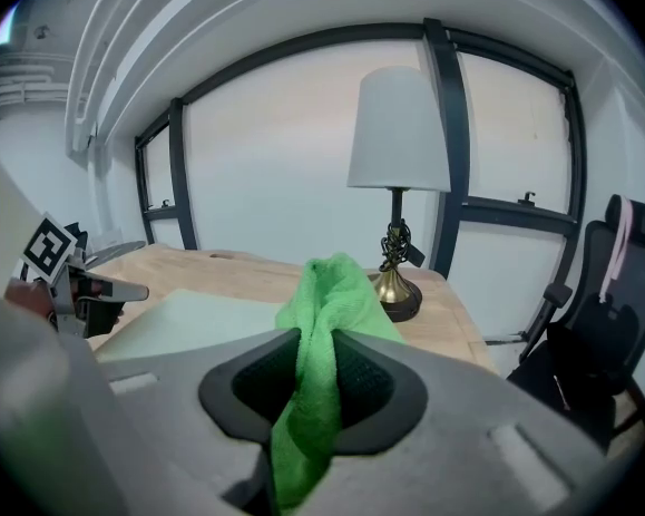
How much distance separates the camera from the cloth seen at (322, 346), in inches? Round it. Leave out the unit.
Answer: 4
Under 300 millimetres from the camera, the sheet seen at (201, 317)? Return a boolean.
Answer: True
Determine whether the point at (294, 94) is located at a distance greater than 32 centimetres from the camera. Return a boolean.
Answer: True
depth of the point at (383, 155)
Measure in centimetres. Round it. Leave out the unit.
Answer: 17
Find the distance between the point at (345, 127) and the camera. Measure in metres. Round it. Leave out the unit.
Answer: 0.61
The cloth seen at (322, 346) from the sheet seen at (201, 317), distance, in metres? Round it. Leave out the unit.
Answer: 0.20
